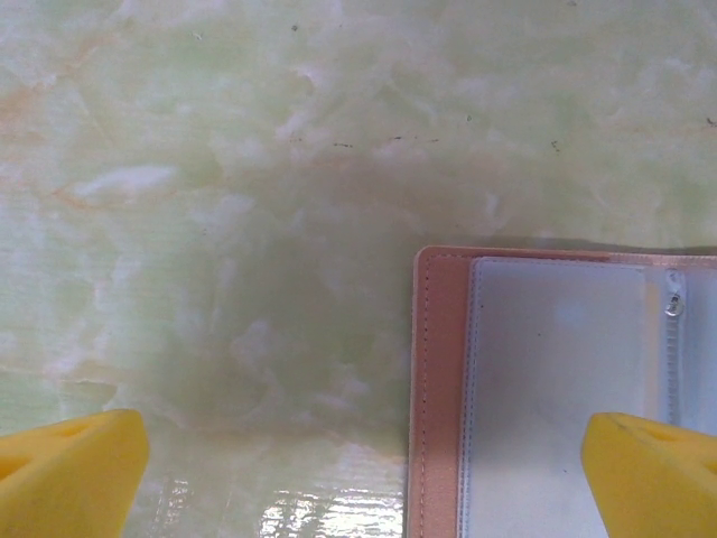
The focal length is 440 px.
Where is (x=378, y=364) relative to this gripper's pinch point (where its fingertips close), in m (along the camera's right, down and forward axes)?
(0.005, -0.001, 0.037)

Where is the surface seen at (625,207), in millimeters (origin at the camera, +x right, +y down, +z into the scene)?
(85, -19, 140)

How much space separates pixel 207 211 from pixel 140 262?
0.025 m

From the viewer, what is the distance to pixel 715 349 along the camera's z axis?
5.27 inches

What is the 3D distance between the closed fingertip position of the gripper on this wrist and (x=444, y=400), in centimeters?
4.2

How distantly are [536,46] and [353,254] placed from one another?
0.295ft

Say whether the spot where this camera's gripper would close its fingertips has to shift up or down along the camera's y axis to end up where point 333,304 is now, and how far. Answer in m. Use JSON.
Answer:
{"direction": "up", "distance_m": 0.019}

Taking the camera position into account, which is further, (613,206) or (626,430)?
(613,206)

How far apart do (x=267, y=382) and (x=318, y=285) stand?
33mm

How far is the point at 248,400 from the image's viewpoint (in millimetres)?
130

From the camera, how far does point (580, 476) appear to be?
0.126 metres

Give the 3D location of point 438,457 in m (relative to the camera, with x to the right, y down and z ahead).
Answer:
(0.023, 0.055, 0.127)

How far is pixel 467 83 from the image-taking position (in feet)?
0.457

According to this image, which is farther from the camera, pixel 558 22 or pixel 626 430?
pixel 558 22

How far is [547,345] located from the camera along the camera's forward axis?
0.420ft

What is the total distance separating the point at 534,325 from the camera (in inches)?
5.07

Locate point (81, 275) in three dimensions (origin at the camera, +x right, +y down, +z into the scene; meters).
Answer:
(-0.082, 0.002, 0.130)

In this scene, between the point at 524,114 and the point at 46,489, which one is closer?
the point at 46,489

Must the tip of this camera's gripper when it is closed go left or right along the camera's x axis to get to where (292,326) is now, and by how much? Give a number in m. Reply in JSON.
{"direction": "left", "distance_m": 0.021}

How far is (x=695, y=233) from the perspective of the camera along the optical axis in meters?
0.141

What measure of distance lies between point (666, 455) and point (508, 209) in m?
0.083

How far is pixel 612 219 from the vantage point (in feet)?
0.457

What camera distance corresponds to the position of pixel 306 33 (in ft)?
0.451

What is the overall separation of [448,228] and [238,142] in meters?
0.070

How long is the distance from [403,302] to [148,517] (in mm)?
98
